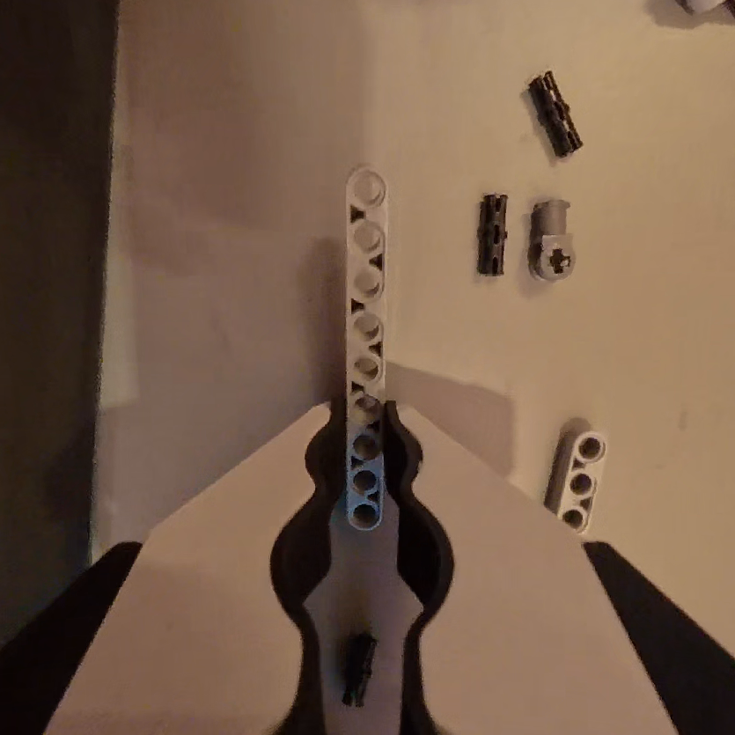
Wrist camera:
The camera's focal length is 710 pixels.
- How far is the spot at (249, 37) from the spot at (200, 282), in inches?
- Roughly 1.9 in.
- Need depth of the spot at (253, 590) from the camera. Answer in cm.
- Roughly 8.3 cm.
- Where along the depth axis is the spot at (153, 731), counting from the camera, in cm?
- Roughly 6.4 cm.
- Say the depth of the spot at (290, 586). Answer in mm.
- Roughly 92 mm.
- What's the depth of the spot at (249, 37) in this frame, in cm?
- Roughly 15.3 cm.
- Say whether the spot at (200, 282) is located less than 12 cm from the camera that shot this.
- No.
